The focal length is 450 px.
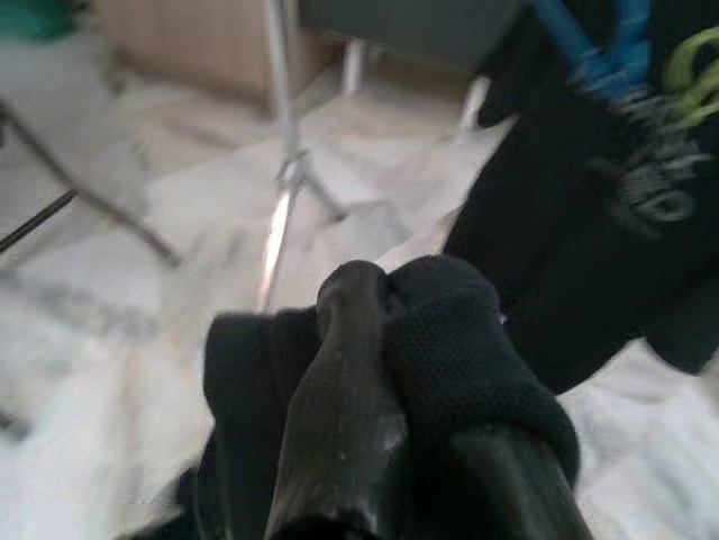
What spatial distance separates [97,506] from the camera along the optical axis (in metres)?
0.650

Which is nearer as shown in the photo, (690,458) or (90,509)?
(90,509)

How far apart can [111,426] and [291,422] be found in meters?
0.808

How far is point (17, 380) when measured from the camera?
2.515ft

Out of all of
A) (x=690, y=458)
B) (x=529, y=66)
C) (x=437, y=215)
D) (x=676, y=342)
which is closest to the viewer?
(x=676, y=342)

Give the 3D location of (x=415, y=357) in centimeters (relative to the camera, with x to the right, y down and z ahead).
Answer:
(0.8, 1.3, 6.6)

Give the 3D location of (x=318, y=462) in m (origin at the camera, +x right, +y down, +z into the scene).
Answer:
(-0.007, 0.029, 0.068)

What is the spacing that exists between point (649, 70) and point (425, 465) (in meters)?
0.472

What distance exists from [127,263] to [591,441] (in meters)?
0.973

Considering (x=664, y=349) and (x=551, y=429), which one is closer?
(x=551, y=429)

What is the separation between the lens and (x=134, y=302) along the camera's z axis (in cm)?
87.6

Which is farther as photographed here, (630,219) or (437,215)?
(437,215)

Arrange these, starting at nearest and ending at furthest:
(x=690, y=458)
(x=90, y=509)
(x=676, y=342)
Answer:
(x=676, y=342), (x=90, y=509), (x=690, y=458)

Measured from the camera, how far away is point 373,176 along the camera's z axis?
3.925 ft

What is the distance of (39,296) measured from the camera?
86.1cm

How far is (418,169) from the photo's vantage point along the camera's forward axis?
4.063ft

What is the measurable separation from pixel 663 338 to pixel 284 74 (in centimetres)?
53.4

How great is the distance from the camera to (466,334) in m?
0.068

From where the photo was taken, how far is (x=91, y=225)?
3.182ft

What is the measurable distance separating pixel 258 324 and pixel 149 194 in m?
1.061

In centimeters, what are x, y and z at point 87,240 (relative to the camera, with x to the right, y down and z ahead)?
(-58.8, -6.3, 94.6)

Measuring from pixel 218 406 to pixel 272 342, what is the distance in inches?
0.79

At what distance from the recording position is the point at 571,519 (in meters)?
0.063
